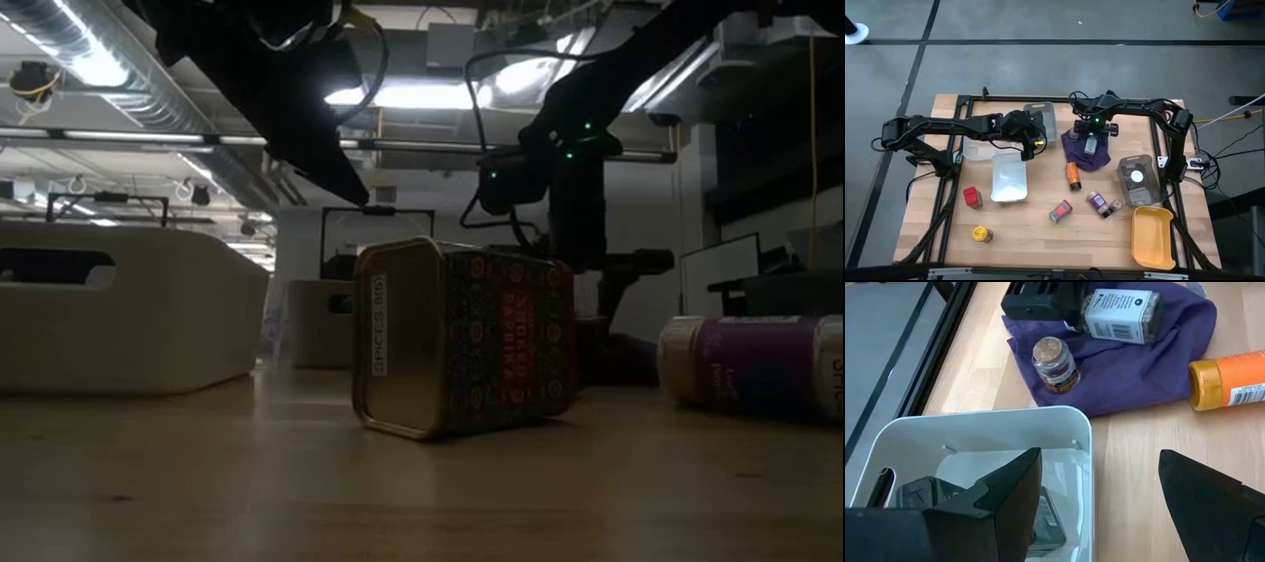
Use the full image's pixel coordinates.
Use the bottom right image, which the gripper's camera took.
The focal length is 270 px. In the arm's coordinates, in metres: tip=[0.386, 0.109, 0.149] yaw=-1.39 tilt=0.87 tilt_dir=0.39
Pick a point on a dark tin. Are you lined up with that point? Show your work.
Dark tin: at (1044, 521)
Spot straight below the gripper: (1122, 516)
Gap right in the picture ≈ -0.062 m
Gap up in the picture ≈ -0.007 m
Picture right, in the arm's axes = (cos(yaw), sin(yaw)) = (cos(-1.39), sin(-1.39)) = (0.180, -0.984)
Picture up, in the arm's axes = (-sin(yaw), cos(yaw)) = (0.984, 0.180)
Move = gap right × picture right + gap up × picture up = -0.062 × (0.180, -0.984) + (-0.007) × (0.984, 0.180) = (-0.018, 0.060) m
Target = tip + move = (0.386, 0.109) + (-0.018, 0.060) = (0.368, 0.169) m
Distance to move = √((-0.018)² + 0.060²) = 0.063 m
Lined up (within 0.02 m)? 0.063 ≥ 0.02, so no
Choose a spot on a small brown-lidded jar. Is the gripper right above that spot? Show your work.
Small brown-lidded jar: at (1053, 363)
Spot straight below the gripper: (1122, 516)
Gap right in the picture ≈ -0.051 m
Gap up in the picture ≈ 0.135 m
Picture right, in the arm's axes = (cos(yaw), sin(yaw)) = (cos(-1.39), sin(-1.39)) = (0.180, -0.984)
Picture up, in the arm's axes = (-sin(yaw), cos(yaw)) = (0.984, 0.180)
Move = gap right × picture right + gap up × picture up = -0.051 × (0.180, -0.984) + 0.135 × (0.984, 0.180) = (0.124, 0.074) m
Target = tip + move = (0.386, 0.109) + (0.124, 0.074) = (0.510, 0.183) m
Distance to move = √(0.124² + 0.074²) = 0.144 m
Lined up (within 0.02 m)? 0.144 ≥ 0.02, so no
